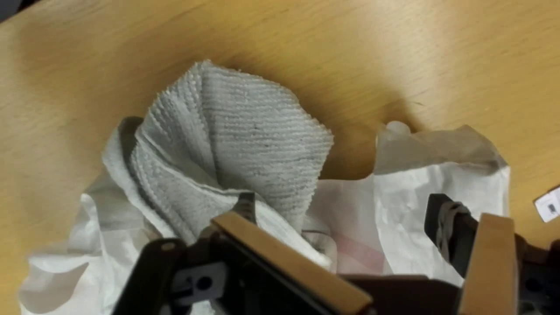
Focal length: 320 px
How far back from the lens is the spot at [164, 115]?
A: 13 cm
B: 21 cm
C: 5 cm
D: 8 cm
B: 21 cm
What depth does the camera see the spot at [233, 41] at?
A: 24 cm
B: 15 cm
A: 24 cm
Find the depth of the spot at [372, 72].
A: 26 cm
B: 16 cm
A: 26 cm
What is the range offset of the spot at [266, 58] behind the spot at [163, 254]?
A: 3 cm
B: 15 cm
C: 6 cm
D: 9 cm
B: 15 cm
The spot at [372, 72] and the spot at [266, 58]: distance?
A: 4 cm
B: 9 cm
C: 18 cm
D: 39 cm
B: 9 cm
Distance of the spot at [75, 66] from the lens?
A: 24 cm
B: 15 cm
A: 24 cm
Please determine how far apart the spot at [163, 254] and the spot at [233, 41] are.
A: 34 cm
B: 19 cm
B: 19 cm
